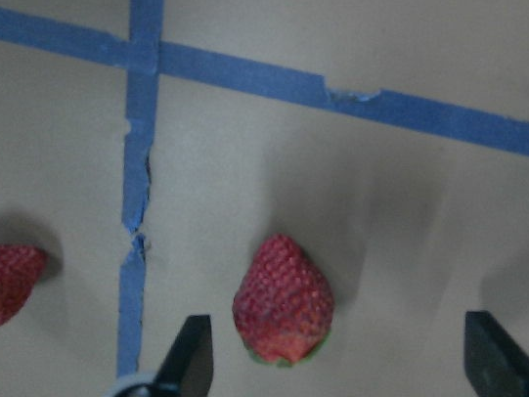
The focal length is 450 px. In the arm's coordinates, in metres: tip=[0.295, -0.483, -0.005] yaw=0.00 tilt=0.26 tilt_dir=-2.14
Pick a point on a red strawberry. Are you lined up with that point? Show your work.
Red strawberry: pixel (284, 304)
Spot straight below the gripper: (336, 323)
Error right in the image ≈ -0.014 m
Error up in the image ≈ 0.026 m
Image right, in the arm's axes = (cos(yaw), sin(yaw)) = (cos(0.00), sin(0.00)) = (1.000, 0.000)
Image up, in the arm's axes = (-sin(yaw), cos(yaw)) = (0.000, 1.000)
Move = error right · image right + error up · image up = -0.014 · (1.000, 0.000) + 0.026 · (0.000, 1.000) = (-0.014, 0.026) m
Goal = tip + move = (0.295, -0.483) + (-0.014, 0.026) = (0.281, -0.457) m
Length of the move = √((-0.014)² + 0.026²) = 0.030 m
Lined up (within 0.02 m)? 0.030 ≥ 0.02, so no
